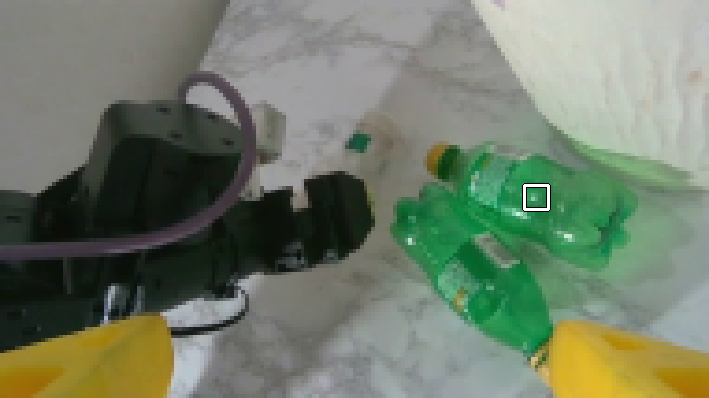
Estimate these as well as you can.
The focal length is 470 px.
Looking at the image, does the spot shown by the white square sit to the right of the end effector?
yes

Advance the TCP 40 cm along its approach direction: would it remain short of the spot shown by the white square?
no

